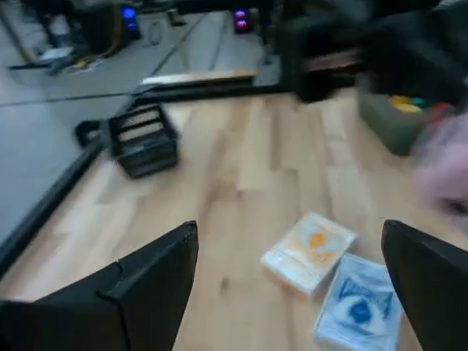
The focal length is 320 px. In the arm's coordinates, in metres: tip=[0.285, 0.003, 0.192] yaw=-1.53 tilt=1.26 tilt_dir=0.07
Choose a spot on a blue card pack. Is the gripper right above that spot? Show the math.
Blue card pack: pixel (356, 326)
Spot straight below the gripper: below the image
Error right in the image: about 0.049 m
Error up in the image: about 0.061 m
Image right, in the arm's axes = (cos(yaw), sin(yaw)) = (cos(-1.53), sin(-1.53)) = (0.041, -0.999)
Image up, in the arm's axes = (-sin(yaw), cos(yaw)) = (0.999, 0.041)
Move = error right * image right + error up * image up = 0.049 * (0.041, -0.999) + 0.061 * (0.999, 0.041) = (0.063, -0.046) m
New position = tip + move = (0.285, 0.003) + (0.063, -0.046) = (0.348, -0.043) m
Distance to move = sqrt(0.063^2 + (-0.046)^2) = 0.078 m
Lined up (within 0.02 m)? 0.078 >= 0.02, so no
